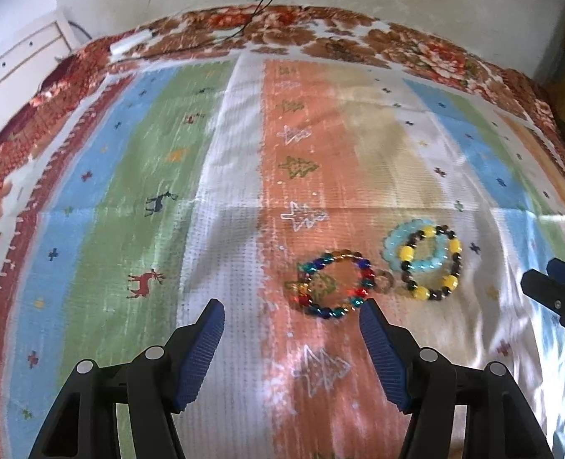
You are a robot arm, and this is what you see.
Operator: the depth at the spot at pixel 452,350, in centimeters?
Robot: 16.9 cm
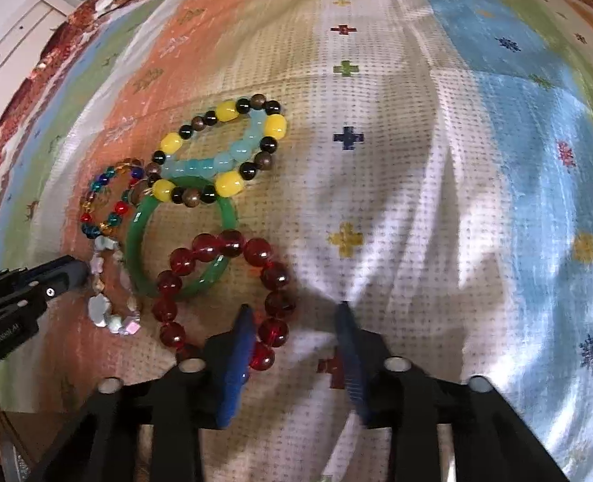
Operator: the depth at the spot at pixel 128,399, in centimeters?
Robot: 5.9 cm
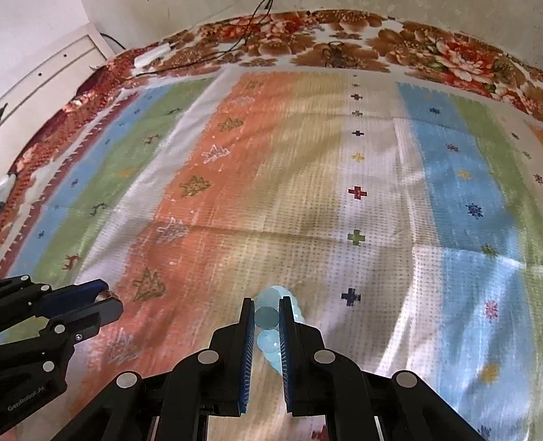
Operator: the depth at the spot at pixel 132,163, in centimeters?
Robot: 37.8 cm
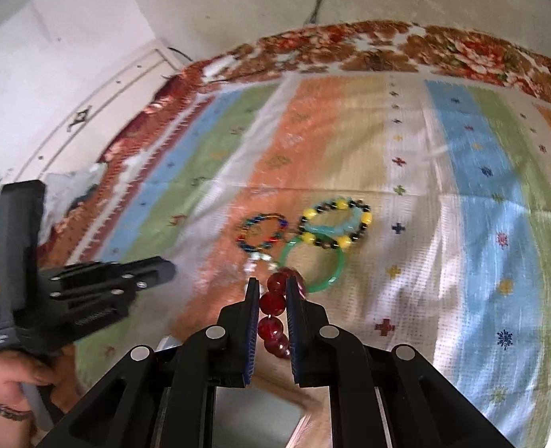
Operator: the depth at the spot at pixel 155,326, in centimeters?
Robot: 27.5 cm
